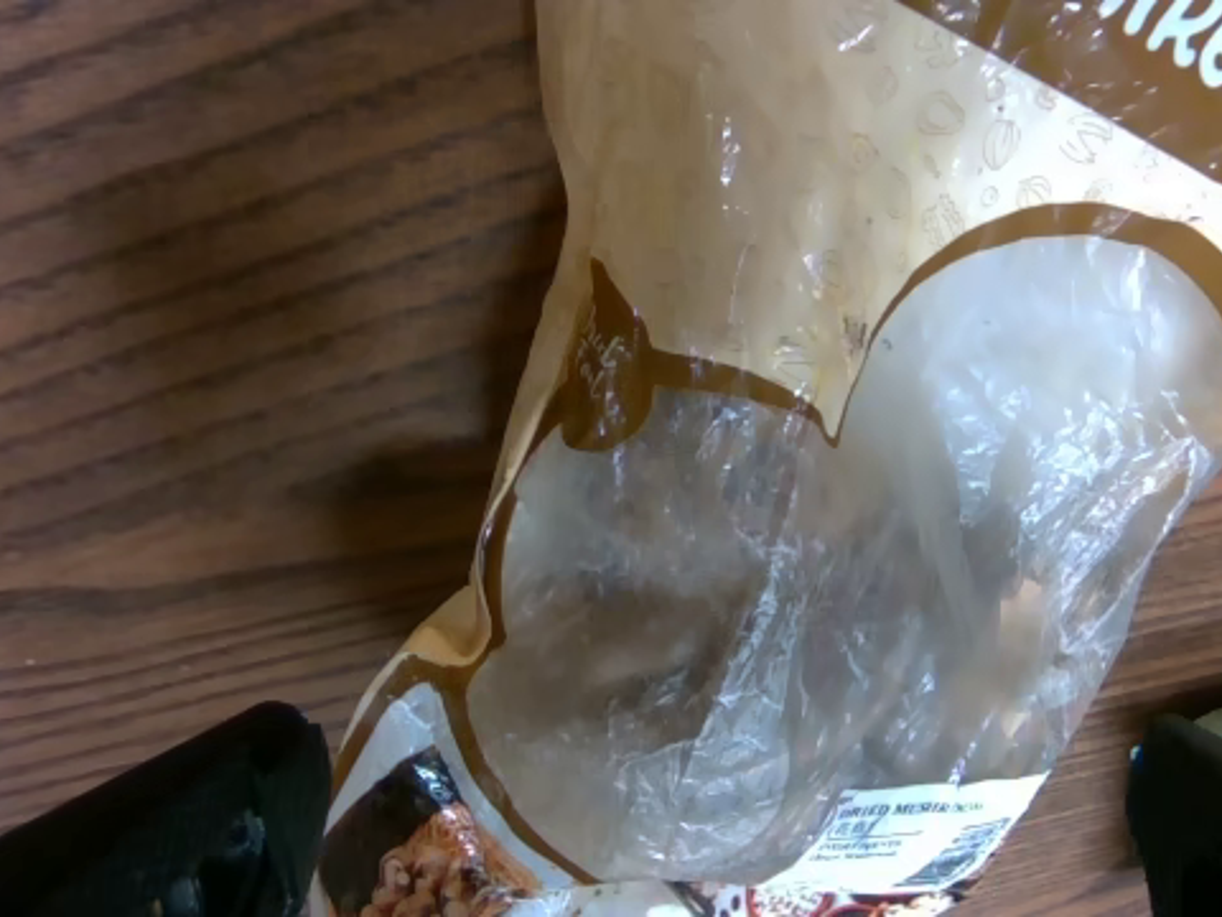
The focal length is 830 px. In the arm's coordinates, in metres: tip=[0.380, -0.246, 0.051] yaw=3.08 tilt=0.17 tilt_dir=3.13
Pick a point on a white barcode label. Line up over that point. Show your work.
White barcode label: at (905, 841)
Going straight down, the gripper lands at: (686, 648)
Error right in the picture ≈ 0.037 m
Error up in the picture ≈ -0.048 m
Picture right, in the arm's axes = (cos(yaw), sin(yaw)) = (cos(3.08), sin(3.08)) = (-0.998, 0.062)
Picture up, in the arm's axes = (-sin(yaw), cos(yaw)) = (-0.062, -0.998)
Move = error right * picture right + error up * picture up = 0.037 * (-0.998, 0.062) + (-0.048) * (-0.062, -0.998) = (-0.034, 0.050) m
New position = tip + move = (0.380, -0.246) + (-0.034, 0.050) = (0.346, -0.196) m
Distance to move = sqrt((-0.034)^2 + 0.050^2) = 0.060 m
Lined up before moving (within 0.02 m)? 0.060 >= 0.02, so no
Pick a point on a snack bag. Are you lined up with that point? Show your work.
Snack bag: at (983, 233)
Going straight down, the gripper lands at: (686, 648)
Error right in the picture ≈ 0.040 m
Error up in the picture ≈ 0.053 m
Picture right, in the arm's axes = (cos(yaw), sin(yaw)) = (cos(3.08), sin(3.08)) = (-0.998, 0.062)
Picture up, in the arm's axes = (-sin(yaw), cos(yaw)) = (-0.062, -0.998)
Move = error right * picture right + error up * picture up = 0.040 * (-0.998, 0.062) + 0.053 * (-0.062, -0.998) = (-0.043, -0.050) m
New position = tip + move = (0.380, -0.246) + (-0.043, -0.050) = (0.337, -0.296) m
Distance to move = sqrt((-0.043)^2 + (-0.050)^2) = 0.066 m
Lined up (within 0.02 m)? 0.066 >= 0.02, so no
